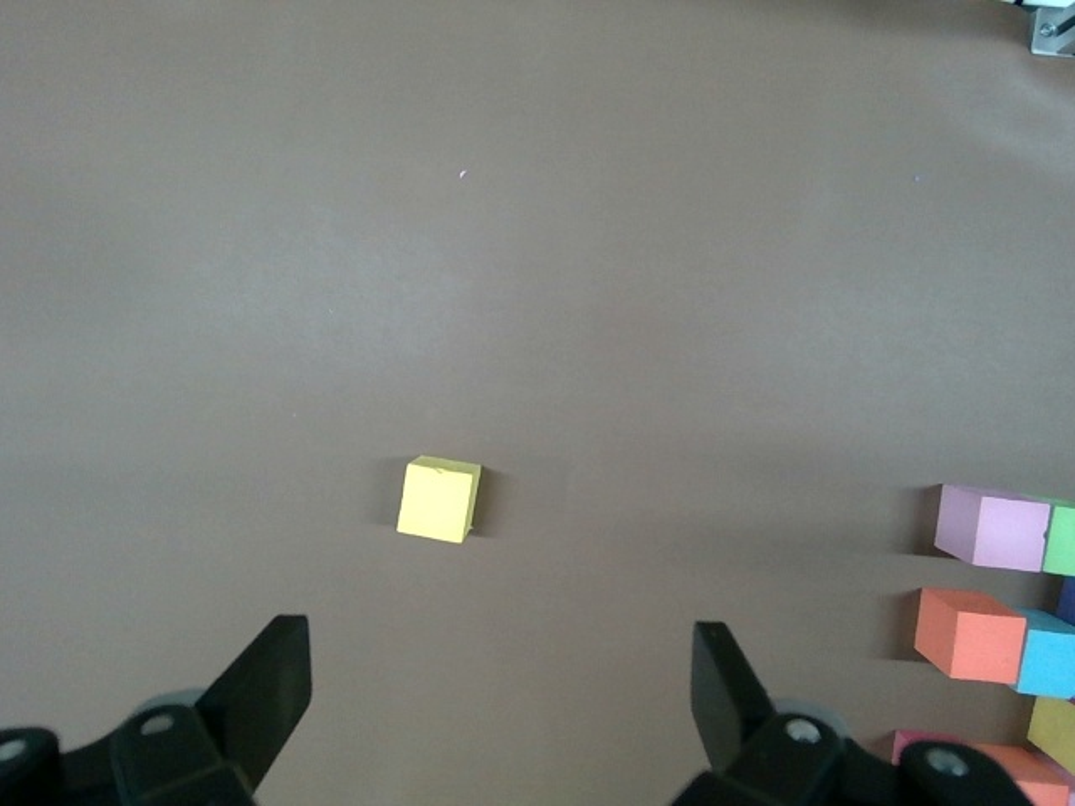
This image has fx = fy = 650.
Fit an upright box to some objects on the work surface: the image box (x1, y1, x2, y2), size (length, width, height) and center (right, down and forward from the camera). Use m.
1. purple cube: [936, 485, 1050, 573], [0.065, 0.063, 0.063], [0.411, 0.110, 0.588] m

